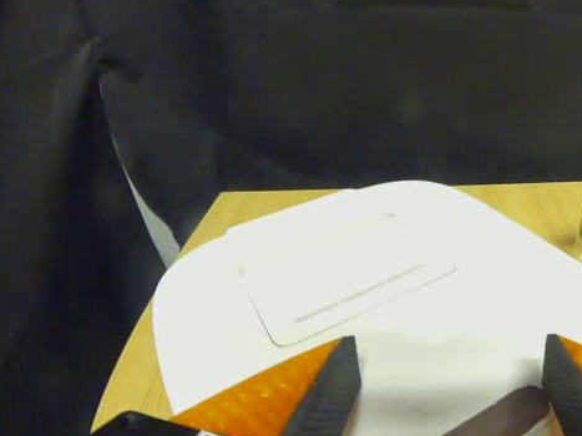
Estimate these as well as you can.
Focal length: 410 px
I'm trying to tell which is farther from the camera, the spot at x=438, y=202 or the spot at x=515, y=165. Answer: spot at x=515, y=165
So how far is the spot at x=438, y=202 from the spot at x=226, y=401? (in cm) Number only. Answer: 18
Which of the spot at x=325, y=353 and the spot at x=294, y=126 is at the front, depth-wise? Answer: spot at x=325, y=353
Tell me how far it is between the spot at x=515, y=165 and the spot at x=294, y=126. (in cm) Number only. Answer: 40
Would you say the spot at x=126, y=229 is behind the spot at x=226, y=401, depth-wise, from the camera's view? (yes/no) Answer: Yes
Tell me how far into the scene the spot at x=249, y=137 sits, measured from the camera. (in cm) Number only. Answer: 73
